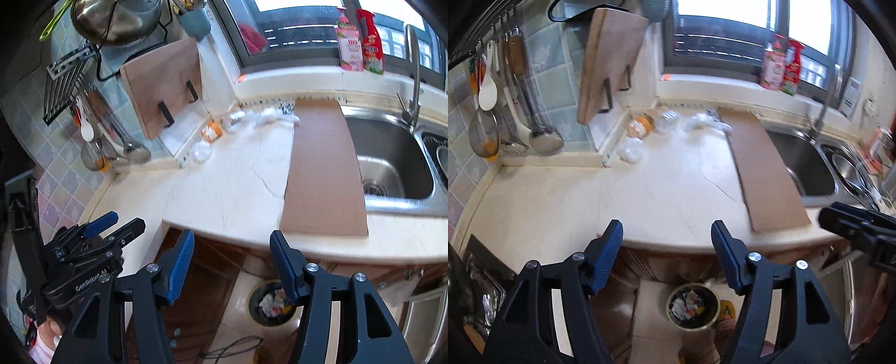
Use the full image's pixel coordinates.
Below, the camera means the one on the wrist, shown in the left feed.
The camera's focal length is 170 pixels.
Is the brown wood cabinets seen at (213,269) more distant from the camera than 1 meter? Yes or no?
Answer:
No.
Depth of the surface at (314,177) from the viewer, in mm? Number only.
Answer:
362
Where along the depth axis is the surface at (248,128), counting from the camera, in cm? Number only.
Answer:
57.4
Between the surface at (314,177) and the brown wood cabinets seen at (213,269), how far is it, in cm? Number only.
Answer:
59.9
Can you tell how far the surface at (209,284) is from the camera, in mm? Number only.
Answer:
719
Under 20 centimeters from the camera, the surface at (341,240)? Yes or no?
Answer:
No.
